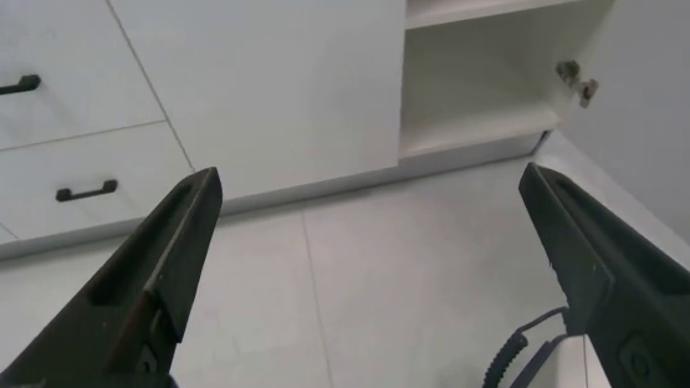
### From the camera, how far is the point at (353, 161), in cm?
81.0

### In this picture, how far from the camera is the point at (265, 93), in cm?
64.5

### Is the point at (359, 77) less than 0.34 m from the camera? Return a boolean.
False

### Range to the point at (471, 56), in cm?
104.1

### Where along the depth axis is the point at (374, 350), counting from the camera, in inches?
27.9

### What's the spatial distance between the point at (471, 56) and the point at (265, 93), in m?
0.628

